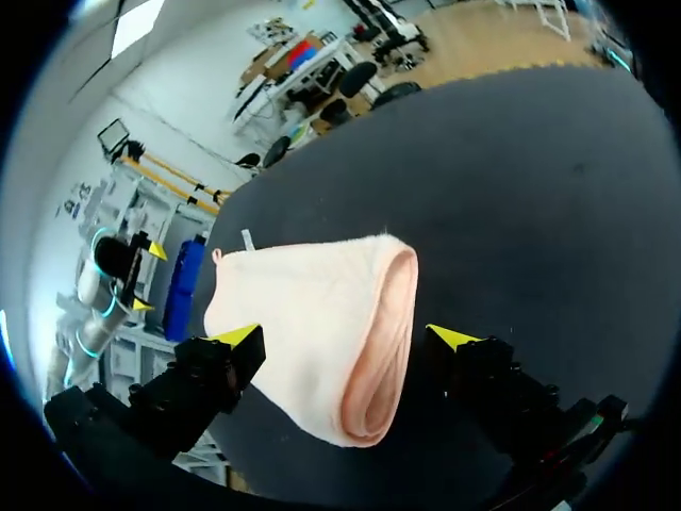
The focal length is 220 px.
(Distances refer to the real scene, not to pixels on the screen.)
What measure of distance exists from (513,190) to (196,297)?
0.788 meters

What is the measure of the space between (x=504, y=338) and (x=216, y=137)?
2570mm

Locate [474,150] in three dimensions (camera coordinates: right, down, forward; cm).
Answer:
(12.5, -9.9, 17.6)

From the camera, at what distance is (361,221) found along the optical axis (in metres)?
0.242

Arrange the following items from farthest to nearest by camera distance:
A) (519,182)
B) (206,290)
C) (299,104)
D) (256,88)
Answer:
1. (299,104)
2. (256,88)
3. (206,290)
4. (519,182)

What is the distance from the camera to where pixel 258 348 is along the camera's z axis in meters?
0.097

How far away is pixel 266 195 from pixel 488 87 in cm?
45.4

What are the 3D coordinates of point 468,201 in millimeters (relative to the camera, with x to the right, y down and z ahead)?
(104, -43, 166)

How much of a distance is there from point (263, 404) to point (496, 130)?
0.437 m

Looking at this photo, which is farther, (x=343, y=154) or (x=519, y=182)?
(x=343, y=154)

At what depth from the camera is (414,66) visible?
1497 millimetres

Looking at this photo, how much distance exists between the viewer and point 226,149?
1923 millimetres

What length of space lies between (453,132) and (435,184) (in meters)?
0.073

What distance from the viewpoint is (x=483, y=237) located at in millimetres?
149

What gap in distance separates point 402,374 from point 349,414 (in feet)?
0.163

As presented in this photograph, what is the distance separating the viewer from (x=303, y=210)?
32.8 centimetres

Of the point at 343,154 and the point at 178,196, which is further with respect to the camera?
the point at 178,196

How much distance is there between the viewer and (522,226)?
0.128 meters

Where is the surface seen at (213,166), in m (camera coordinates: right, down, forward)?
(-1.328, -0.867, 1.849)

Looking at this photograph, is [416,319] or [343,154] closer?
[416,319]

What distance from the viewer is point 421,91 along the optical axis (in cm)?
25.7

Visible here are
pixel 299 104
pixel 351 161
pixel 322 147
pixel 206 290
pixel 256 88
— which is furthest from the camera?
pixel 299 104

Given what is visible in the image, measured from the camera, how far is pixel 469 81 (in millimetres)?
202
